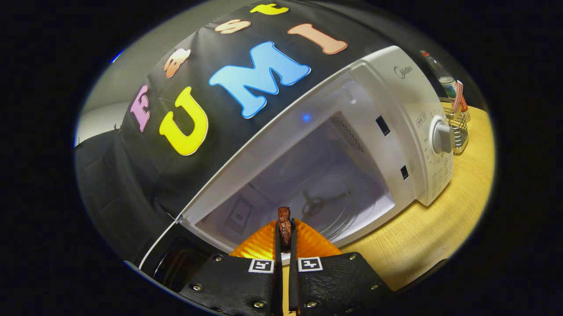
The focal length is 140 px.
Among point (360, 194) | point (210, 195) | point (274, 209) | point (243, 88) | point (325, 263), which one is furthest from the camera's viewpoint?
point (243, 88)

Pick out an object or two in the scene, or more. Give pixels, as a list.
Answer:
- glass turntable (325, 206)
- clear bottle (441, 77)
- wire rack (459, 129)
- wooden table (439, 228)
- round knob (441, 136)
- white microwave (396, 127)

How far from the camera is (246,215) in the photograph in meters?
0.295

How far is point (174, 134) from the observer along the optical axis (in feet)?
1.765

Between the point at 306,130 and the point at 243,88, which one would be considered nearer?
the point at 306,130

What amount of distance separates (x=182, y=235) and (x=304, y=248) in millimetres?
181

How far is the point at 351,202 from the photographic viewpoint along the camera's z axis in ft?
0.731

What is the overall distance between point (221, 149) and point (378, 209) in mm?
573

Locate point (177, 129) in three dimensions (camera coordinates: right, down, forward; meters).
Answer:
(-0.516, -0.187, 0.532)

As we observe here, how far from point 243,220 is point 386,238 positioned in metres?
0.272

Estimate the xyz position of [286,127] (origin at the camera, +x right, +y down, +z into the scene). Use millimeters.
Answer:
(1, -33, 111)

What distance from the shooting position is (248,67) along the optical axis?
17.31 inches

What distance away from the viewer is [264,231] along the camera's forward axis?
11.0cm

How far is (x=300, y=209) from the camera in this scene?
30.2cm

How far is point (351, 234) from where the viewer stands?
17.2 centimetres

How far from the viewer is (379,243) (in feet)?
0.475

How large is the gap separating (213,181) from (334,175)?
0.253 metres

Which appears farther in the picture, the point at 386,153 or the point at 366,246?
the point at 366,246
